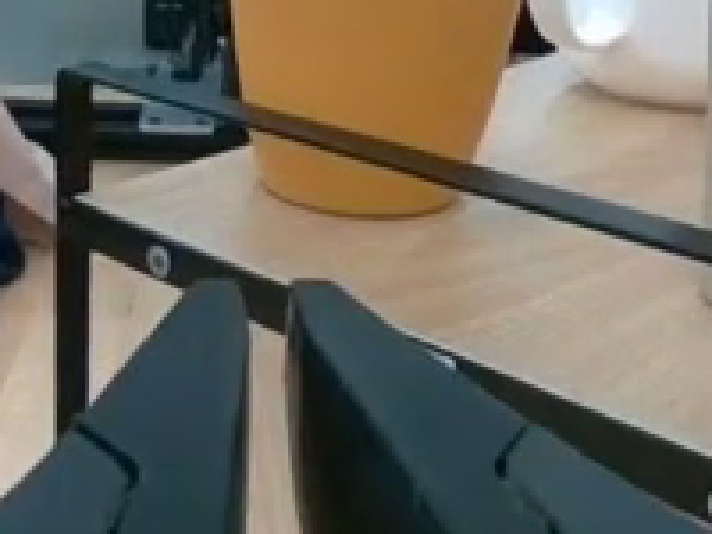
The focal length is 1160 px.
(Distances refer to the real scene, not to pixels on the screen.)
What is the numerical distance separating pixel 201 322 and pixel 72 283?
0.204 meters

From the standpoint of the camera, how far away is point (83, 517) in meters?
0.063

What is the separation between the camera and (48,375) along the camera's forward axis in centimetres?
49.3

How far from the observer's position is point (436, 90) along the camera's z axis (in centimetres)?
27.3

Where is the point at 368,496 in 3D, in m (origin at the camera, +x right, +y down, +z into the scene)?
(0.000, 0.015, 0.080)

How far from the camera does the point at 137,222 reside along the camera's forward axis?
0.903ft

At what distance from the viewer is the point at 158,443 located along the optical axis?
73 millimetres

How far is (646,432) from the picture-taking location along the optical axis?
20.8cm

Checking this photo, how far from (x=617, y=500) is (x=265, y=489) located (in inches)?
14.59

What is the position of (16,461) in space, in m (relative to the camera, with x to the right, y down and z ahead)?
(-0.129, 0.074, 0.432)

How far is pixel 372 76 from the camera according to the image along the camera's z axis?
26.8 centimetres

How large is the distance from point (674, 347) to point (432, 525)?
0.178 metres

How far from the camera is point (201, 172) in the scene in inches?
12.12

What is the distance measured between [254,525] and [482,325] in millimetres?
199

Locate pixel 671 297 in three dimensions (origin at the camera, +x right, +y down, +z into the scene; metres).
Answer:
(0.065, 0.005, 0.259)

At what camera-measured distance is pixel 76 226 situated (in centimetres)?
28.3
